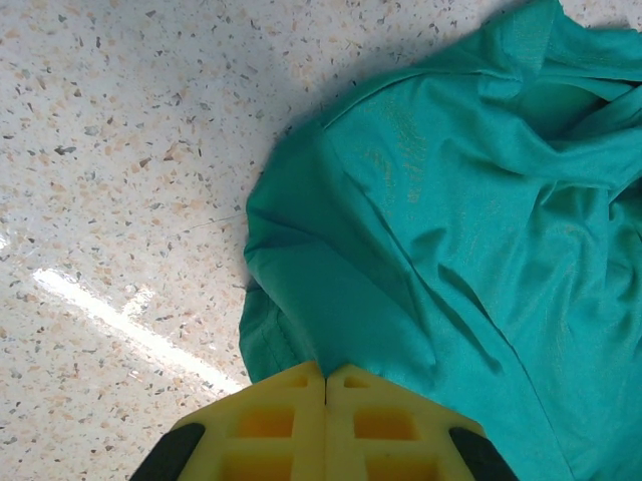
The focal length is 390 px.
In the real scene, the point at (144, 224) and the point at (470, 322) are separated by 183mm, point to point.
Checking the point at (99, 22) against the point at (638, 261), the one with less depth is the point at (99, 22).
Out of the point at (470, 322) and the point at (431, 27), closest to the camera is the point at (431, 27).
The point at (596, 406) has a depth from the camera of 286mm.
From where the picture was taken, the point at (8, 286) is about 145mm away.
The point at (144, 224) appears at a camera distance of 155mm.
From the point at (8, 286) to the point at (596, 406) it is 367mm.
